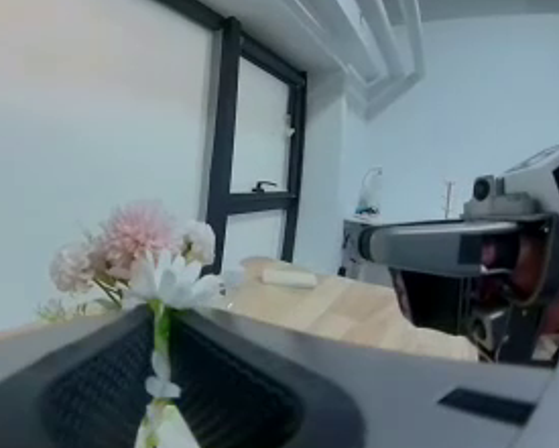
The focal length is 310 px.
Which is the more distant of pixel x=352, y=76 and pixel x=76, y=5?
Pixel x=352, y=76 is the more distant one.

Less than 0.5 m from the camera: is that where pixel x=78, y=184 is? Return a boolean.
False

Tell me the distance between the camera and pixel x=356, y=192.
2.81 m from the camera.

